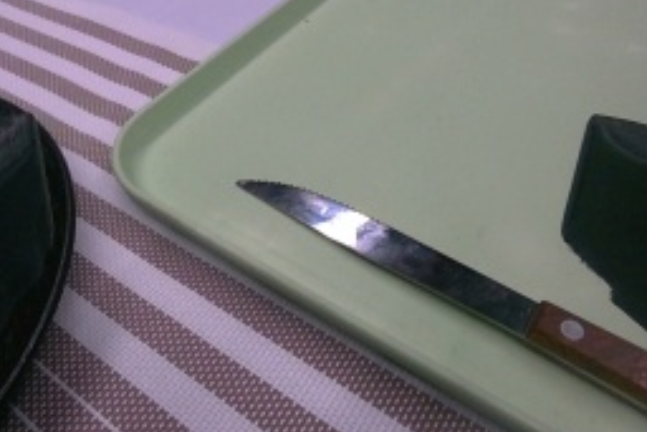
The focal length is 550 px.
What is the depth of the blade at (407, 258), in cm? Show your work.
Actual size ~ 10.5 cm
Endpoints: (251, 180), (529, 319)
Size in pixels = sqrt((529 - 251)**2 + (319 - 180)**2) = 311 px
Distance from the camera = focal length * actual size / size in pixels = 550 * 10.5 / 311 = 18.6 cm
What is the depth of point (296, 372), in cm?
15.9
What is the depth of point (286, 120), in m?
0.238
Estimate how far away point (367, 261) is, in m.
0.183
